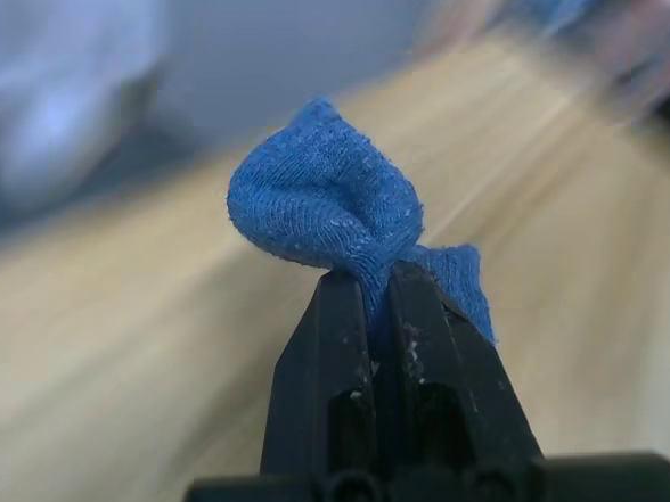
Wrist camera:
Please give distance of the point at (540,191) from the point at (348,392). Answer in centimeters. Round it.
25 centimeters
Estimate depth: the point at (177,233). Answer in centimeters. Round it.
18 centimeters
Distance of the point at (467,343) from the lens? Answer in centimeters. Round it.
7 centimeters
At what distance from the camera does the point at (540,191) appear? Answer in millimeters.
270 millimeters
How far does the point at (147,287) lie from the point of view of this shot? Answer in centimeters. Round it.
16 centimeters
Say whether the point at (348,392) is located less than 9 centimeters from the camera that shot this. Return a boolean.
true
